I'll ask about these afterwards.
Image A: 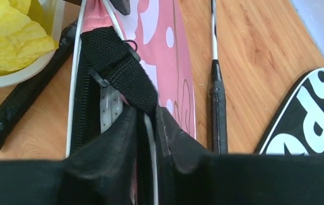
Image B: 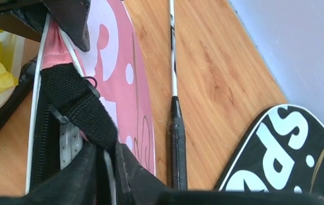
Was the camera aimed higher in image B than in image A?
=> Yes
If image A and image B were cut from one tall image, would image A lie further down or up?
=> Down
